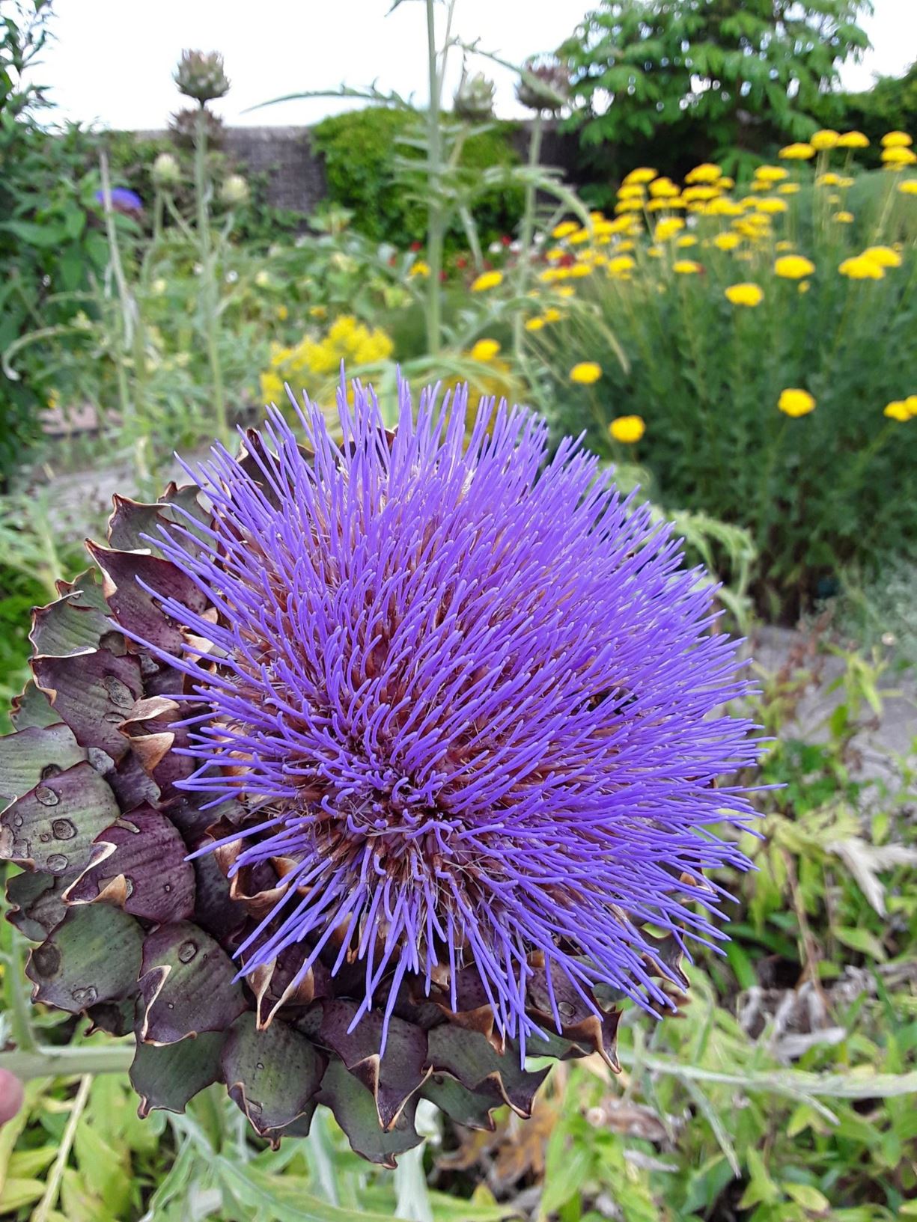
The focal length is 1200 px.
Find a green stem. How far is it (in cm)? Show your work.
Location: (206, 272)
Edge pixels: (200, 109), (224, 441)
Size in the image = sqrt((224 - 200)^2 + (441 - 109)^2) = 333 px
Actual size ≈ 99.0 cm
Distance = focal length * actual size / size in the image = 1200 * 99.0 / 333 = 356.8 cm
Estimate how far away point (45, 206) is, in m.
3.745
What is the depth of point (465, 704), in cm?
258.7
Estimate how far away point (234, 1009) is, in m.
2.521
